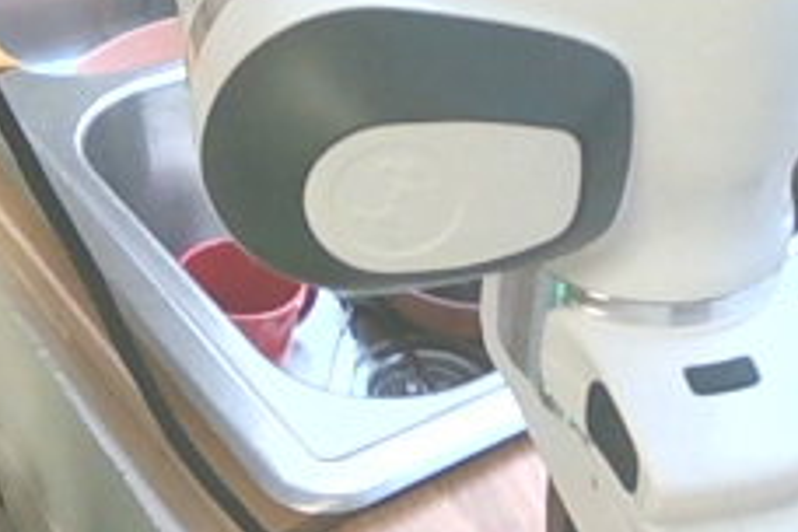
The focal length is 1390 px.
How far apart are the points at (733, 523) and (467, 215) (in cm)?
12.3
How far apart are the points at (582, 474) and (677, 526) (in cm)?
8.0
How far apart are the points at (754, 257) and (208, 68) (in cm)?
16.3
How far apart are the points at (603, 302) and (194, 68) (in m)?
0.133
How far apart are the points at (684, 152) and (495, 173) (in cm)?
5.7
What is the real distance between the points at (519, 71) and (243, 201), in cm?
7.6
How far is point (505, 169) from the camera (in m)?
0.341
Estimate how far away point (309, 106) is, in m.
0.331
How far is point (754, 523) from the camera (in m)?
0.391
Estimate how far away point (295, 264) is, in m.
0.360
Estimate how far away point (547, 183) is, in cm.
34.7
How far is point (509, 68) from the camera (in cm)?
33.3
